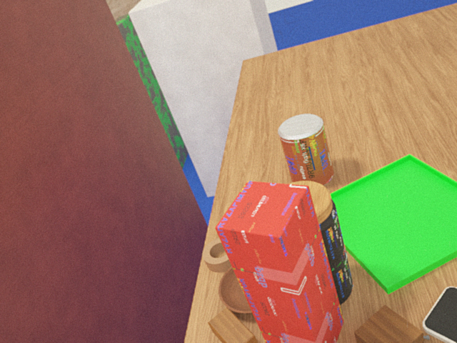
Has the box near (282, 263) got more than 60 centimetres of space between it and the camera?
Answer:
No
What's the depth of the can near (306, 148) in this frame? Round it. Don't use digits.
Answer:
Sixty-seven centimetres
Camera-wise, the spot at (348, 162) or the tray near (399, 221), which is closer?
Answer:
The tray near (399, 221)
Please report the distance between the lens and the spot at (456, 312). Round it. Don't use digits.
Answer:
Forty-six centimetres
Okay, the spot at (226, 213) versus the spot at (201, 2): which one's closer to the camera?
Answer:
The spot at (226, 213)
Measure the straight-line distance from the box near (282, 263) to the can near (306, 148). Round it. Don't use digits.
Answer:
Thirty-three centimetres
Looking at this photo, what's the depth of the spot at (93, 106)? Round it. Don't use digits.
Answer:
One hundred eleven centimetres
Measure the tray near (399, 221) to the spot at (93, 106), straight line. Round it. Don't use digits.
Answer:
Eighty-two centimetres
